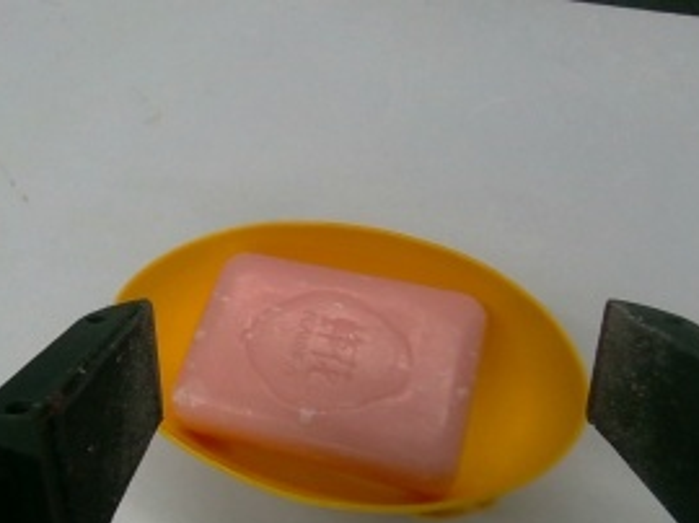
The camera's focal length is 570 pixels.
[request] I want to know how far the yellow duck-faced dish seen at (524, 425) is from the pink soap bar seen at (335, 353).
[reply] about 5.2cm
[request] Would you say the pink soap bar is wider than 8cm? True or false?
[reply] false
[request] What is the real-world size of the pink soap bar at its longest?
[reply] about 7.3cm
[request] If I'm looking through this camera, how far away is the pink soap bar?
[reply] about 14.6cm
